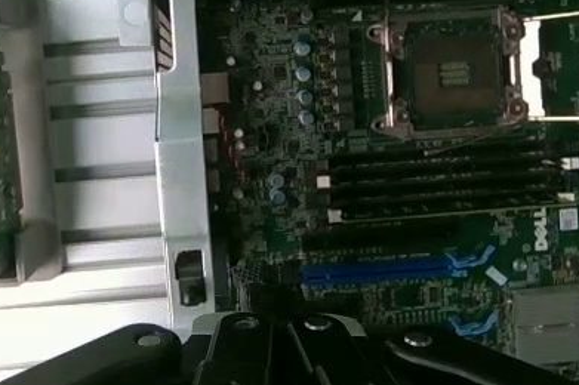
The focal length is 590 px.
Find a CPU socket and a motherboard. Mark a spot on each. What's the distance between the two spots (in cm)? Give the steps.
CPU socket: at (450, 62), depth ≈ 35.4 cm
Motherboard: at (443, 110), depth ≈ 35.4 cm
Gap across the image ≈ 2.9 cm
Depth gap = 35.4 - 35.4 = 0.0 cm
Straight-line distance = √(gap across the image² + depth gap²) = √(2.9² + 0.0²) = 2.9 cm
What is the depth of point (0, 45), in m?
0.362
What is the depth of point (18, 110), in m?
0.364
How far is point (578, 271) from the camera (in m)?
0.361
